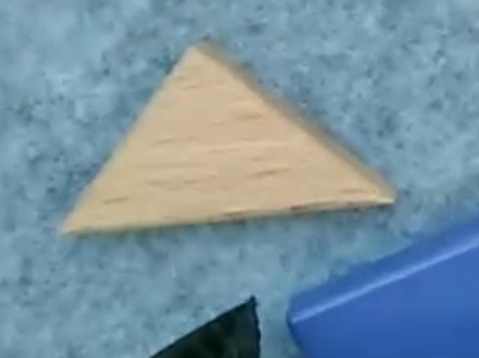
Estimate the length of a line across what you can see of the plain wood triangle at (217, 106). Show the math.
True span ~ 2.4 cm
Opposite edges: (211, 45), (228, 219)
Span in the image = sqrt((228 - 211)**2 + (219 - 45)**2) = 175 px
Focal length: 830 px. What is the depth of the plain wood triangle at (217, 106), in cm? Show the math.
Depth = focal length * true span / span in the image = 830 * 2.4 / 175 = 11.4 cm
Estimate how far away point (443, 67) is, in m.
0.114
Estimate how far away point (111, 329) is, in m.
0.132
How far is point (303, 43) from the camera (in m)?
0.114
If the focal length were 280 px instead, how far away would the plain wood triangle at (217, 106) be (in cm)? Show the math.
Depth = focal length * true span / span in the image = 280 * 2.4 / 175 = 3.8 cm
